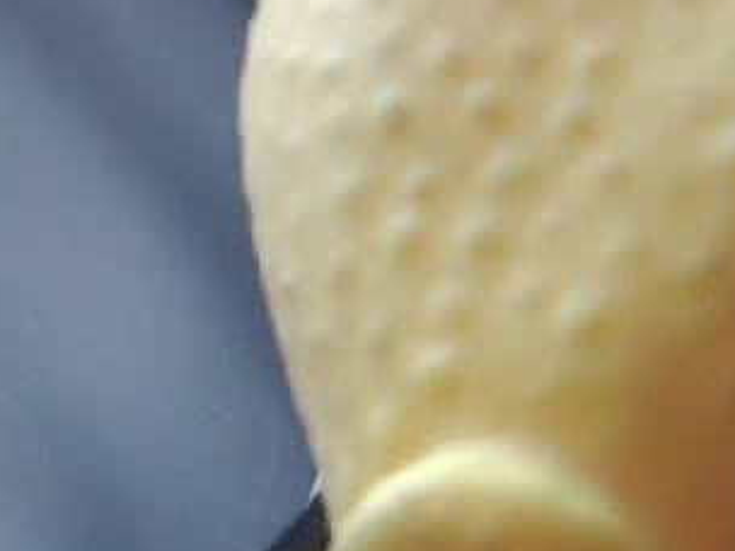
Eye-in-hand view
What distance is the spot at pixel (110,42) from the camera at, in inches? Return JSON.
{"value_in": 37.4}
What depth would a depth sensor at the camera report for the spot at pixel (552,131), in inches? Return JSON.
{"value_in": 3.4}
Please estimate how far the spot at pixel (501,30) lies from the spot at pixel (492,228). Report lengths in inches. Return JSON.
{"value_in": 0.6}
What's the camera depth reading for the spot at pixel (501,30), in inches? Return JSON.
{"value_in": 3.6}
